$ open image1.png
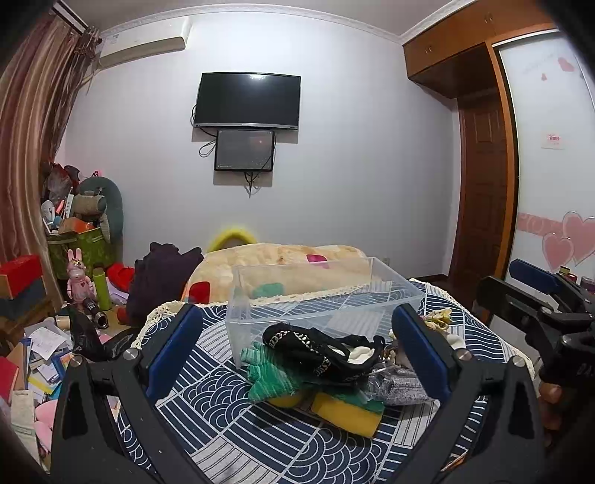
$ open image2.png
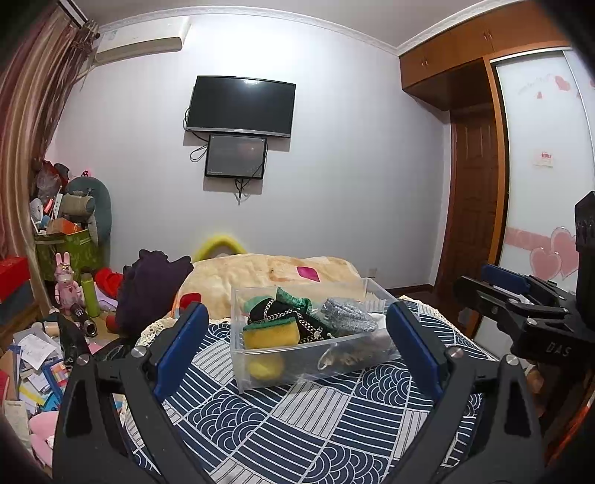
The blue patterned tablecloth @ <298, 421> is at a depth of 0.199 m.
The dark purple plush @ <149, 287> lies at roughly 0.624 m from the camera.
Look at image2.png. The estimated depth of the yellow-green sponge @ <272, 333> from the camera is 0.246 m.
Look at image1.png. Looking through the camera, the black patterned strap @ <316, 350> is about 0.177 m away.
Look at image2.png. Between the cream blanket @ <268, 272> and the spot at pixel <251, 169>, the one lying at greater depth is the spot at pixel <251, 169>.
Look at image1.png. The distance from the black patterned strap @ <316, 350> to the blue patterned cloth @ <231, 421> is 0.122 m.
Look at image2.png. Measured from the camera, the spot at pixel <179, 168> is 1.366 m away.
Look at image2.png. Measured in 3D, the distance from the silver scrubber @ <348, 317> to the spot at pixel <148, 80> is 1.941 m.
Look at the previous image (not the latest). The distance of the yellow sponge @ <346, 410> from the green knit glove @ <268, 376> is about 0.077 m.
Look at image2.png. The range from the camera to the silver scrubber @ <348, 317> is 0.277 m.
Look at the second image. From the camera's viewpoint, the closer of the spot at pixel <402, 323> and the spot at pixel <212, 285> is the spot at pixel <402, 323>.
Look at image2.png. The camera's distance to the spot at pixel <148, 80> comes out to 1.114 m.
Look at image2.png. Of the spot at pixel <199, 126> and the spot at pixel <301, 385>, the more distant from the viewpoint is the spot at pixel <199, 126>.
